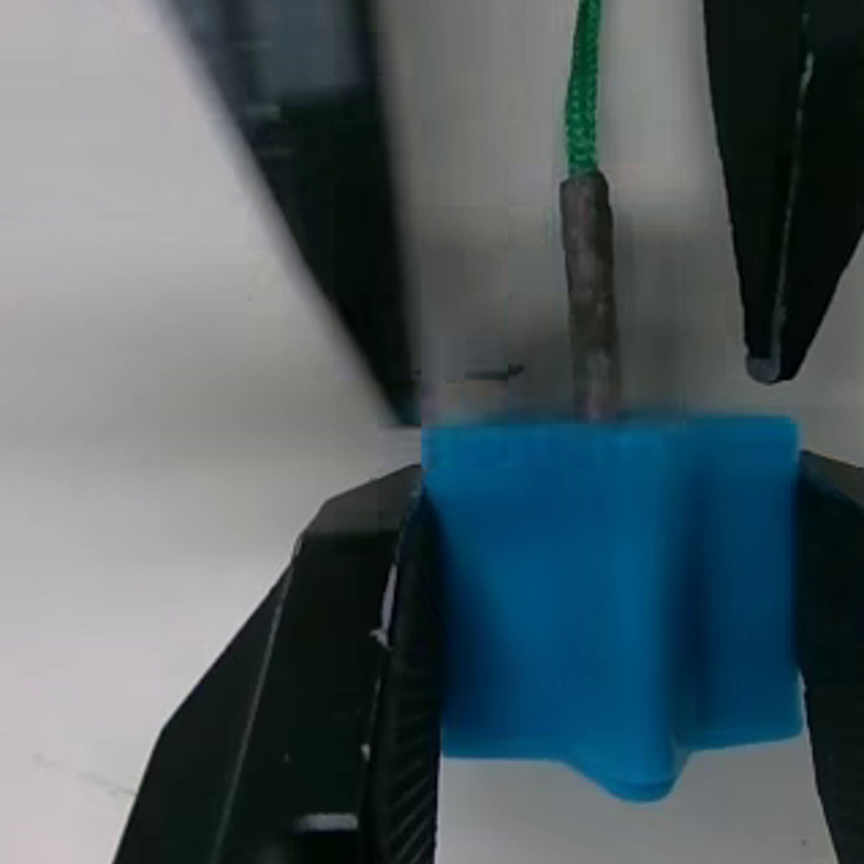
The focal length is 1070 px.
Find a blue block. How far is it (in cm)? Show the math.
Position in the image: (604, 590)
Opposite edges: (610, 422), (614, 794)
Size in pixels = √((614 - 610)² + (794 - 422)²) = 372 px
True size ≈ 2.9 cm
Depth = focal length · true size / size in pixels = 1070 · 2.9 / 372 = 8.3 cm
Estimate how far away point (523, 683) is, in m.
0.084
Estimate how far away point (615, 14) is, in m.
0.102
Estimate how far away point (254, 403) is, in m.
0.102
